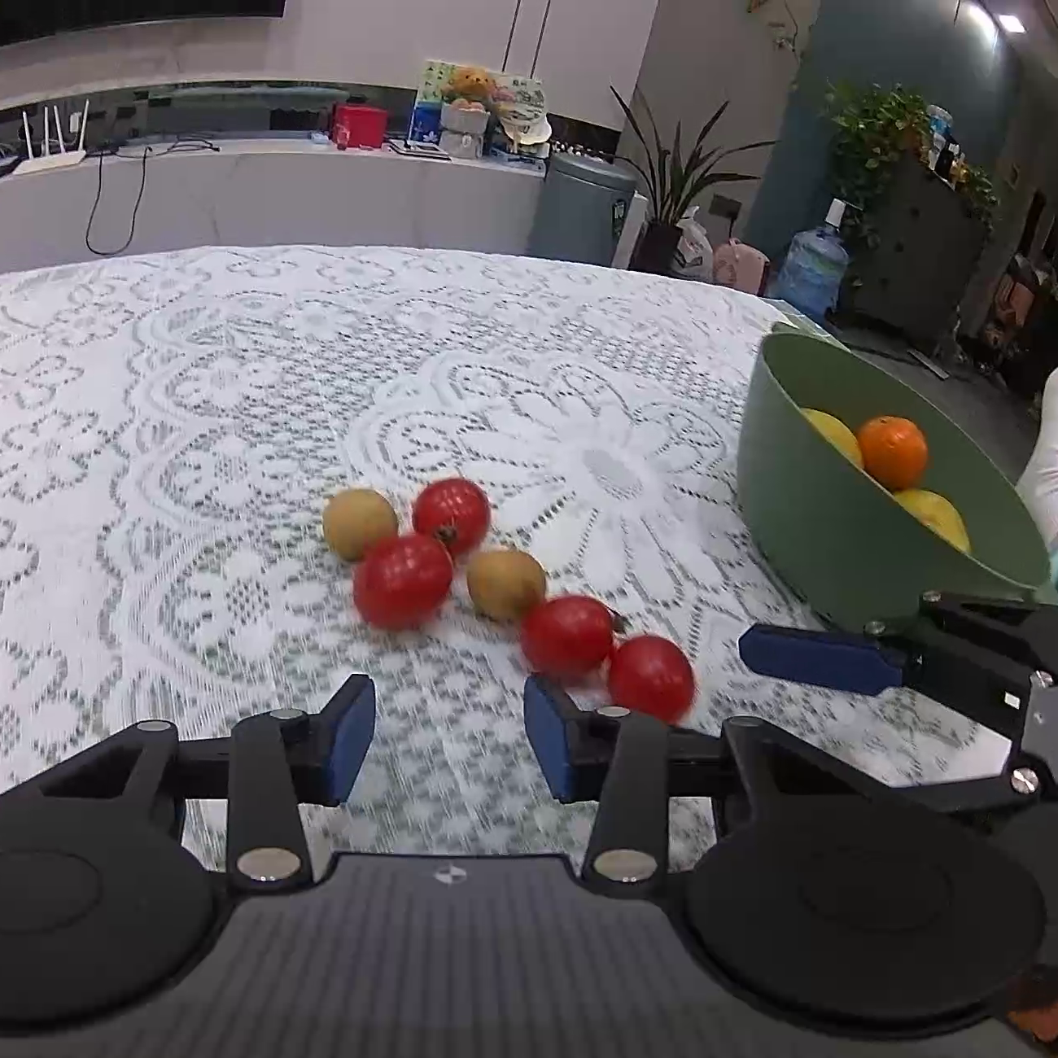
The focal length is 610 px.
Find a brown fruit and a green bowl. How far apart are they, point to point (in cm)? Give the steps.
Brown fruit: at (505, 583), depth: about 20.1 cm
Green bowl: at (829, 538), depth: about 21.2 cm
Gap across the image: about 13.6 cm
Depth gap = 21.2 - 20.1 = 1.1 cm
Distance = sqrt(gap across the image^2 + depth gap^2) = sqrt(13.6^2 + 1.1^2) = 13.6 cm
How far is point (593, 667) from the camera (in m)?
0.19
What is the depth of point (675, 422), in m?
0.35
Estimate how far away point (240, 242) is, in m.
1.43
